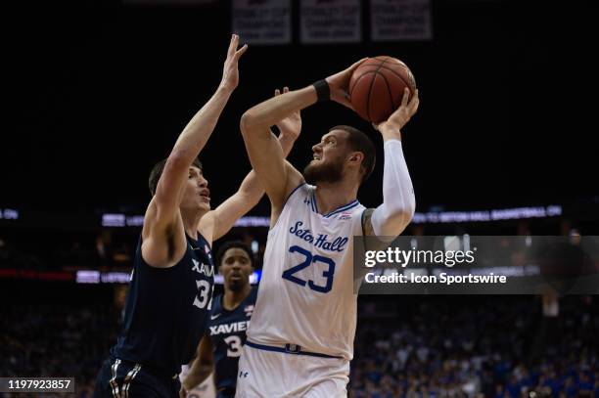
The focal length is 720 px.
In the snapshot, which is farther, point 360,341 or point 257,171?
point 360,341

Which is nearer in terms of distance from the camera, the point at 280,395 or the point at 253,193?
the point at 280,395

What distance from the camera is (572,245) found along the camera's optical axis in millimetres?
20281

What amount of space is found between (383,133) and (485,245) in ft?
74.1

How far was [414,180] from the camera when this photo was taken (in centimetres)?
2698

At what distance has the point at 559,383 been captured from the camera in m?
16.9

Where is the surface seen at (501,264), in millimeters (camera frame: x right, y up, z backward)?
(6709, -2177, -23766)

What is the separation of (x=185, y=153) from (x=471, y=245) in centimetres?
2389

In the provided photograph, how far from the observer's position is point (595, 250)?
19703 millimetres

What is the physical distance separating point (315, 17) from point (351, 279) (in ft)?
50.5

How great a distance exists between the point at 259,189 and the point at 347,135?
2.69 feet

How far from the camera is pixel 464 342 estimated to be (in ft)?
74.1

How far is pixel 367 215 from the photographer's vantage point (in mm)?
3691

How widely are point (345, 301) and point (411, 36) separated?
1571 cm

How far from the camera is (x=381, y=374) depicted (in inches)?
805

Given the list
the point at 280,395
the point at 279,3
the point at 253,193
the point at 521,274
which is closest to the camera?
the point at 280,395

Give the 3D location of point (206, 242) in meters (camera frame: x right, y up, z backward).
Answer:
(-0.52, -0.24, -3.96)

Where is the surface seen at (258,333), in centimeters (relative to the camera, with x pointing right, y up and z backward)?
(-21, -69, -365)

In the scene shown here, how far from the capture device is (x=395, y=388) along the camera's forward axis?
1889 centimetres

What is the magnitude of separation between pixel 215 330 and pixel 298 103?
277 cm

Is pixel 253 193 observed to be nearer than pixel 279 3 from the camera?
Yes

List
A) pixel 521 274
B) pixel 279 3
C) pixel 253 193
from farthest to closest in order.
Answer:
pixel 521 274
pixel 279 3
pixel 253 193

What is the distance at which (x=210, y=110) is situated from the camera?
354 cm
